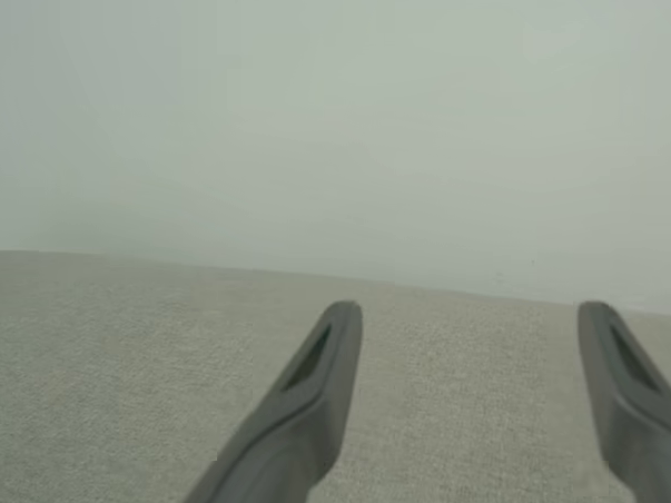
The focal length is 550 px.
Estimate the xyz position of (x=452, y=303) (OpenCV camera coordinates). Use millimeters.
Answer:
(99, 44, 457)

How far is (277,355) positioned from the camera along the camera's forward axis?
1.293 ft

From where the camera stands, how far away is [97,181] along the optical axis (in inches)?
32.14

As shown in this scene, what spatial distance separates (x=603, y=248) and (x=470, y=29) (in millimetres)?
268

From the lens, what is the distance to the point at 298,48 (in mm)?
619

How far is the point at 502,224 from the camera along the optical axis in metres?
0.592

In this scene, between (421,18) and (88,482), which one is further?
(421,18)

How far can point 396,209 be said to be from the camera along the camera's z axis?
64.2 cm

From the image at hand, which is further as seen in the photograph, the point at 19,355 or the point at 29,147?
the point at 29,147

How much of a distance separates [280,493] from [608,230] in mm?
558

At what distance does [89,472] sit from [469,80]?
46.2cm

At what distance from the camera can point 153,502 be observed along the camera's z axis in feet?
0.956

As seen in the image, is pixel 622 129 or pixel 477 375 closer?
pixel 477 375

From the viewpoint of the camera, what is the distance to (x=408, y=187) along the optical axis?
62.4 centimetres

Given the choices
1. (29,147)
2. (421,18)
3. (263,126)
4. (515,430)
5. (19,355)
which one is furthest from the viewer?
(29,147)

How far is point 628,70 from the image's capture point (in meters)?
0.482

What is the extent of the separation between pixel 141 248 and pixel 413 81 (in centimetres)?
46.1

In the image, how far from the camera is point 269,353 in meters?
0.399

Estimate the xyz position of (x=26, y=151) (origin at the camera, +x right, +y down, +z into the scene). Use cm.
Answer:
(-41.1, -13.3, 84.8)

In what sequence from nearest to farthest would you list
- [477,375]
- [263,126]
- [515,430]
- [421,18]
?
1. [515,430]
2. [477,375]
3. [421,18]
4. [263,126]

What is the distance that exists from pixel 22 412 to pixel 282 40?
0.433 metres

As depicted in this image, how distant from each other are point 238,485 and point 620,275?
58.1cm

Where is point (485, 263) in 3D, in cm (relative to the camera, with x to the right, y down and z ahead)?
(17.4, 1.2, 61.9)
